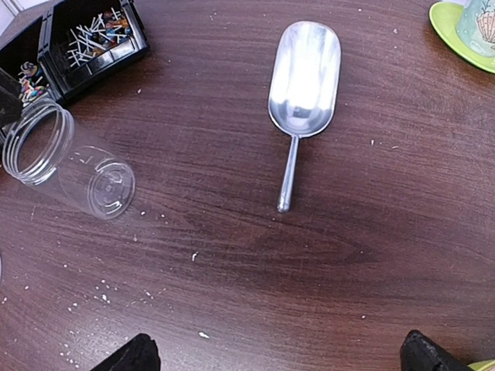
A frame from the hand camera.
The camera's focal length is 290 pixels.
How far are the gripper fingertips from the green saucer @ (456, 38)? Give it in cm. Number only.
43.0
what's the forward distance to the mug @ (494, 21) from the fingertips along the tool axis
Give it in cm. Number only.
24.1
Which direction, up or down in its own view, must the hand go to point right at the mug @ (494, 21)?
up
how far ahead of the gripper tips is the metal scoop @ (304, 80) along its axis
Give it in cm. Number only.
19.3
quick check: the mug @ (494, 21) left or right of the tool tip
right
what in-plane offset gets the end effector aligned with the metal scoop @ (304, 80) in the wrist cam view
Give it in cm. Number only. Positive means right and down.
2.4, -9.0
